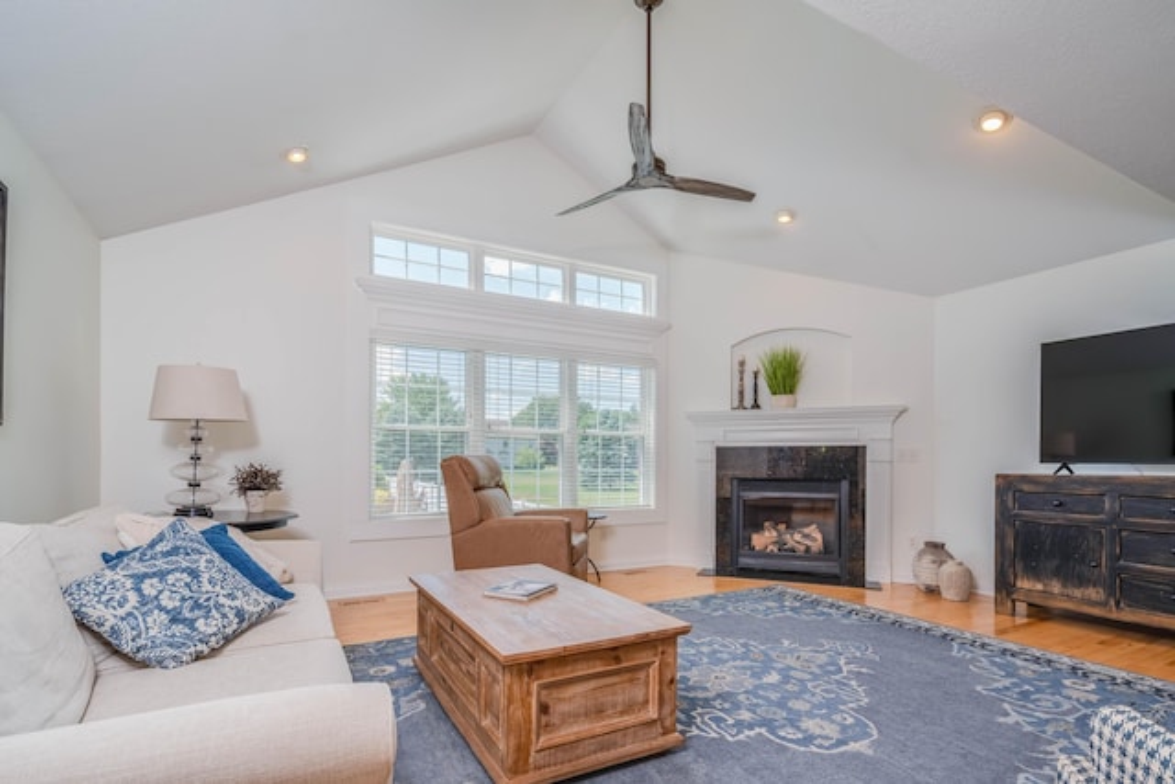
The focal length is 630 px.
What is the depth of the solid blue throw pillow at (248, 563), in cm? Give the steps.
Edges: (208, 526), (283, 602)
Physical size ≈ 39.8 cm
Apparent size = √((283 − 208)² + (602 − 526)²) = 107 px
Depth = focal length × physical size ÷ apparent size = 630 × 39.8 ÷ 107 = 234.3 cm
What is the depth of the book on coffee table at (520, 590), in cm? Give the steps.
Edges: (484, 591), (556, 590)
Physical size ≈ 29.5 cm
Apparent size = √((556 − 484)² + (591 − 590)²) = 72 px
Depth = focal length × physical size ÷ apparent size = 630 × 29.5 ÷ 72 = 258.1 cm
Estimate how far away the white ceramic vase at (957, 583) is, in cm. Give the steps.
Edges: (956, 559), (956, 602)
Physical size ≈ 29.5 cm
Apparent size = 602 − 559 = 43 px
Depth = focal length × physical size ÷ apparent size = 630 × 29.5 ÷ 43 = 432.2 cm
